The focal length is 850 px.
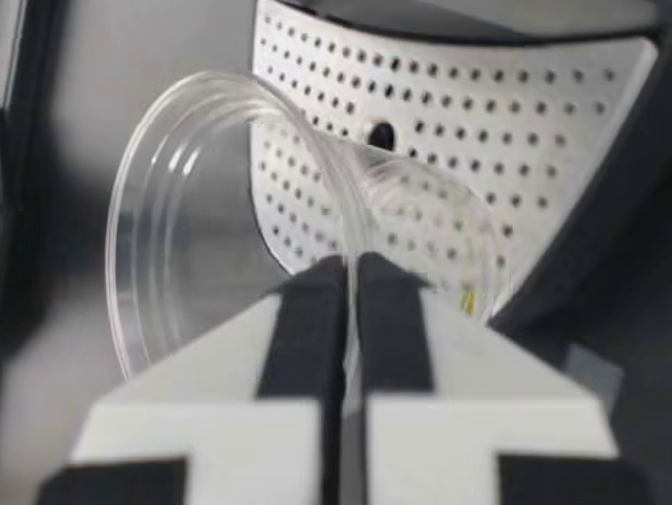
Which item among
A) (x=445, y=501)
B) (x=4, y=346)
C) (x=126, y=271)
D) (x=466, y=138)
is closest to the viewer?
(x=445, y=501)

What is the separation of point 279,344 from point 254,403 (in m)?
0.014

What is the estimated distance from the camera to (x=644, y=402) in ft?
0.756

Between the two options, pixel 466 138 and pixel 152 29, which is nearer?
pixel 466 138

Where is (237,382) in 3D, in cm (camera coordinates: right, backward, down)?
(-0.9, -7.6, 1.2)

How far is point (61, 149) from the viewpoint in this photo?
555 millimetres

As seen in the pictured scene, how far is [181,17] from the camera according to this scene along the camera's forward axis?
0.447 metres

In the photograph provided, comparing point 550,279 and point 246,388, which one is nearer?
point 246,388

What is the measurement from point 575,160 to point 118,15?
1.186 ft

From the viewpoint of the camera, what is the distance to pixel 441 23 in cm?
24.3

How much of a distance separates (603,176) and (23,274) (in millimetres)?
473

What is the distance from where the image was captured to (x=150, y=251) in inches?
7.93

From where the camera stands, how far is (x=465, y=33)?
0.811 ft

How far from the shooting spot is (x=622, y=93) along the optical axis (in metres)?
0.213

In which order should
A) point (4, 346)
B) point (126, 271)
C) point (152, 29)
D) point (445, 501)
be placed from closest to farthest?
point (445, 501) → point (126, 271) → point (152, 29) → point (4, 346)

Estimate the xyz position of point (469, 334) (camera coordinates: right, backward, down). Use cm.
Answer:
(1.4, -8.6, 0.8)

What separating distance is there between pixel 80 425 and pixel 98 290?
0.083 meters

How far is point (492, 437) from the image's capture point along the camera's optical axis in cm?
6.5

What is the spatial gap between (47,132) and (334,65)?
1.121 feet

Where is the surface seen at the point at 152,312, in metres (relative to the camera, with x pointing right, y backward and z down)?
(-0.044, -0.201, 0.014)

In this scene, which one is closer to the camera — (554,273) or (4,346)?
(554,273)

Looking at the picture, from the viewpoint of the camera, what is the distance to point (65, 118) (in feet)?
1.823
